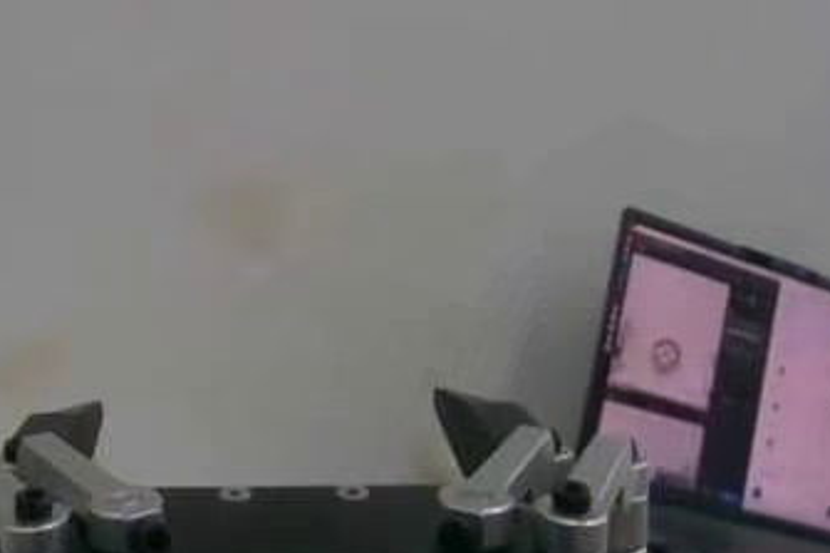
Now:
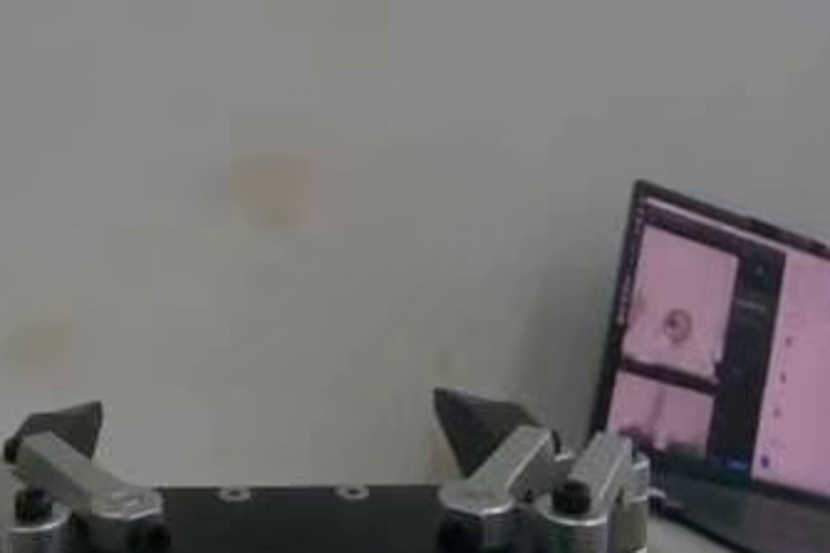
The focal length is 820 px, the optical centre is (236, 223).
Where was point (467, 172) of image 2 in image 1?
[455, 197]
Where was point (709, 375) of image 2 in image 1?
[699, 405]
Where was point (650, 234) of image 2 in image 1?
[639, 262]
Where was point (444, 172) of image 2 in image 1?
[433, 197]
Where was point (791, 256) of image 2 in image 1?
[785, 285]
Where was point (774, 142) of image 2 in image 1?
[770, 168]
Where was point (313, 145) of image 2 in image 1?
[300, 170]
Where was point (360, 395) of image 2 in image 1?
[346, 420]
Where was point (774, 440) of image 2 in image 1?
[766, 470]
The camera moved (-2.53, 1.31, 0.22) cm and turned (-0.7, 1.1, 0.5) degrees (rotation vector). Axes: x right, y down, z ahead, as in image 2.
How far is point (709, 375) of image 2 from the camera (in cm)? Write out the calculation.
In image 1: (699, 405)
Lens distortion: small
Without the rotation = (699, 405) rotated by (0.7, -1.1, -0.5) degrees = (679, 389)
Parallax in x = 679 − 709 = -30 px
Pixels from centre = 679 − 236 = 443 px
Depth = (focal length × move right − pixels from centre × move ahead) / parallax = (820 × (-2.53) − 443 × 0.22) / (-30) = (-2074.6 − 97.46) / (-30) = -2172.06 / (-30) = 72.4 cm
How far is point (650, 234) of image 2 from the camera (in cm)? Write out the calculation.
In image 1: (639, 262)
Lens distortion: small
Without the rotation = (639, 262) rotated by (0.7, -1.1, -0.5) degrees = (620, 248)
Parallax in x = 620 − 650 = -30 px
Pixels from centre = 620 − 236 = 384 px
Depth = (focal length × move right − pixels from centre × move ahead) / parallax = (820 × (-2.53) − 384 × 0.22) / (-30) = (-2074.6 − 84.48) / (-30) = -2159.08 / (-30) = 72.0 cm
